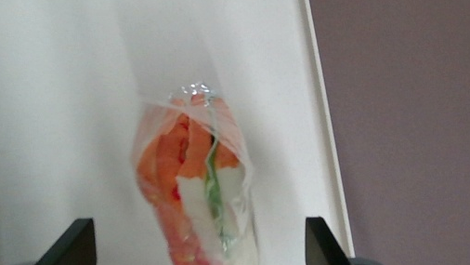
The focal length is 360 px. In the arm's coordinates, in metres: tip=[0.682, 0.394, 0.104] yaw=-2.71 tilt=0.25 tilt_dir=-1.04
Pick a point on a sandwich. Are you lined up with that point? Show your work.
Sandwich: at (200, 209)
Where the gripper would land: (210, 205)
Error right in the picture: about -0.006 m
Error up in the picture: about -0.003 m
Picture right, in the arm's axes = (cos(yaw), sin(yaw)) = (cos(-2.71), sin(-2.71)) = (-0.908, -0.418)
Picture up, in the arm's axes = (-sin(yaw), cos(yaw)) = (0.418, -0.908)
Move = error right * picture right + error up * picture up = -0.006 * (-0.908, -0.418) + (-0.003) * (0.418, -0.908) = (0.004, 0.005) m
Goal = tip + move = (0.682, 0.394) + (0.004, 0.005) = (0.686, 0.399) m
Length of the move = sqrt(0.004^2 + 0.005^2) = 0.006 m
Lined up (within 0.02 m)? 0.006 < 0.02, so yes
